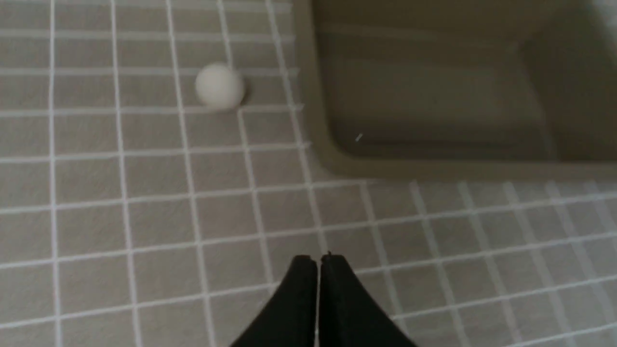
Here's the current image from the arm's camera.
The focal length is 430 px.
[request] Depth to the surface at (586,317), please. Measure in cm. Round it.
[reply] 38 cm
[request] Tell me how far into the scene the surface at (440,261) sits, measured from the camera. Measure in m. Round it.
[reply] 0.37 m
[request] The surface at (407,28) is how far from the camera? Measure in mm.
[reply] 447 mm
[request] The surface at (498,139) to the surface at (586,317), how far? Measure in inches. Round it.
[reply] 7 in
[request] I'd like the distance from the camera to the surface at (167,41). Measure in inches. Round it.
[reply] 15 in
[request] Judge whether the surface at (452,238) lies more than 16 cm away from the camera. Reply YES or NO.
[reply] YES
